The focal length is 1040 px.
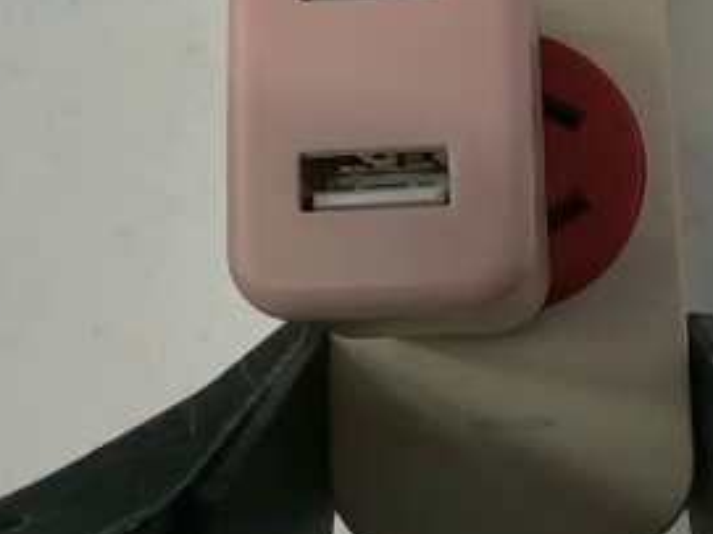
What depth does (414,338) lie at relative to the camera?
0.125 metres

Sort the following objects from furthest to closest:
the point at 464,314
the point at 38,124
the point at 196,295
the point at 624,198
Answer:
the point at 38,124, the point at 196,295, the point at 624,198, the point at 464,314

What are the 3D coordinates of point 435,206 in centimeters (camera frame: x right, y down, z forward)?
(0.6, -0.5, 8.3)

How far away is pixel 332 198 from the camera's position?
0.281ft

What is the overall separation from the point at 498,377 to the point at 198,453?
0.132 feet

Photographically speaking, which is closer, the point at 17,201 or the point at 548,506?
the point at 548,506

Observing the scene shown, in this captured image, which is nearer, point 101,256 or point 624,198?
point 624,198

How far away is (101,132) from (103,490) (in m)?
0.186

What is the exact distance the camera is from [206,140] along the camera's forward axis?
0.244 metres

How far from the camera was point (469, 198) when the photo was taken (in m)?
0.083

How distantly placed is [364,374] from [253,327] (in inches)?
4.52

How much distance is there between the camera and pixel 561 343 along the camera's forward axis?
12.1cm

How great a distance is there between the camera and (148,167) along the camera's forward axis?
0.255m

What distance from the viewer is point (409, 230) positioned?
8.3 cm

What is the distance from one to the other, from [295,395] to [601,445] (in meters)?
0.036

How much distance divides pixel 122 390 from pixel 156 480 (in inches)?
6.96

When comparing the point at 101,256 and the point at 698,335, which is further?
the point at 101,256

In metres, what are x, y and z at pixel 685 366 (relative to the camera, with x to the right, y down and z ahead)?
(0.039, 0.012, 0.120)

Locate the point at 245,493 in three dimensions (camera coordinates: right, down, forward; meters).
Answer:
(-0.010, 0.021, 0.099)

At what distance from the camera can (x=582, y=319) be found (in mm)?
121

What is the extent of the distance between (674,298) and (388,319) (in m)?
0.047

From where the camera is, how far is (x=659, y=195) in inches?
4.73

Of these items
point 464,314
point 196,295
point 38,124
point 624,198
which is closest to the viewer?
point 464,314
